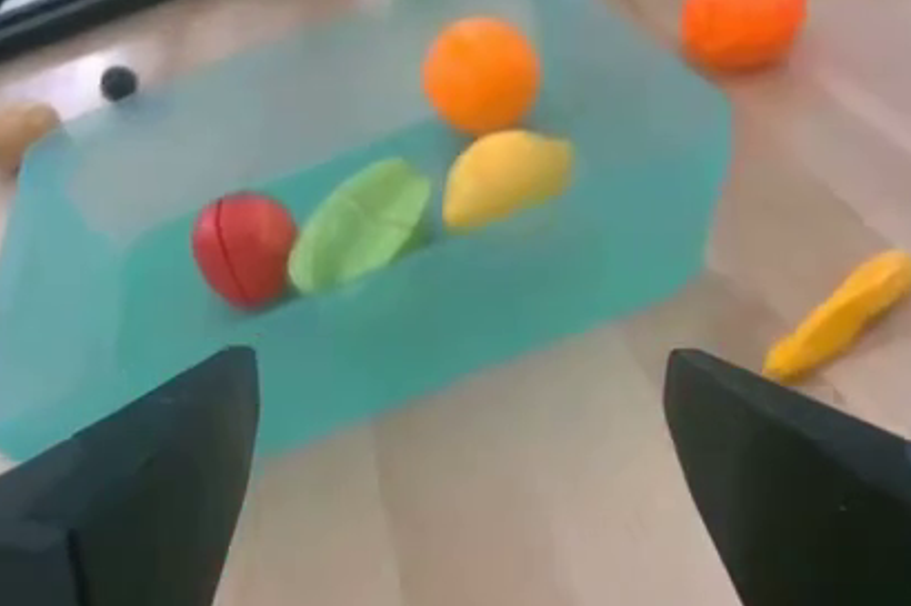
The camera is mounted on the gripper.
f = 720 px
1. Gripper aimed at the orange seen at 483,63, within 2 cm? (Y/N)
N
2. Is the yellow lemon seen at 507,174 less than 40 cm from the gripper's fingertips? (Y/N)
Y
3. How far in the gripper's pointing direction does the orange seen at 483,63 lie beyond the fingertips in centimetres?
23.6 cm
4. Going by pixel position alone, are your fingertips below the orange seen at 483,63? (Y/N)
Y
